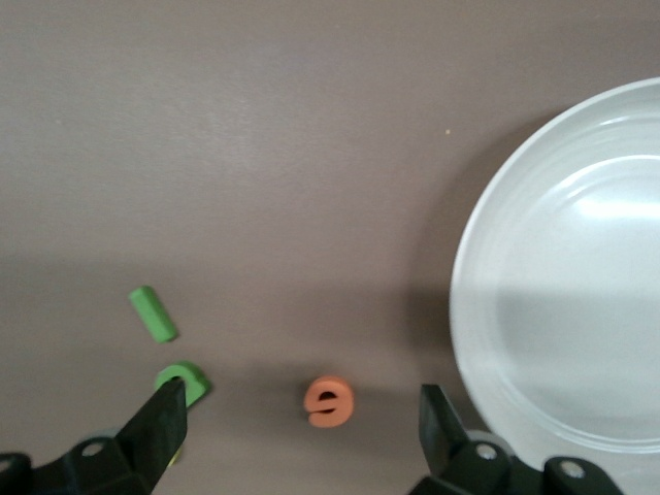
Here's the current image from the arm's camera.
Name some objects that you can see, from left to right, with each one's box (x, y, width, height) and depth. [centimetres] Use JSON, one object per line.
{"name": "green rectangular piece", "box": [129, 286, 49, 57], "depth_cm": 21.3}
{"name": "white plate", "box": [451, 78, 209, 417], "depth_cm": 19.8}

